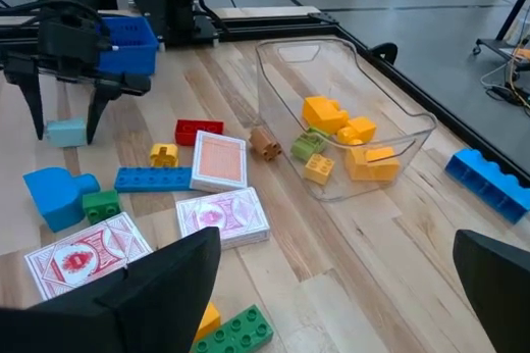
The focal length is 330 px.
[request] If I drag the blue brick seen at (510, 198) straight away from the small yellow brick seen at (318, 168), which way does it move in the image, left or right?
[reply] Right
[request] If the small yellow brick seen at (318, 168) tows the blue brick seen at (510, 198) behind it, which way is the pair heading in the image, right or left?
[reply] Left
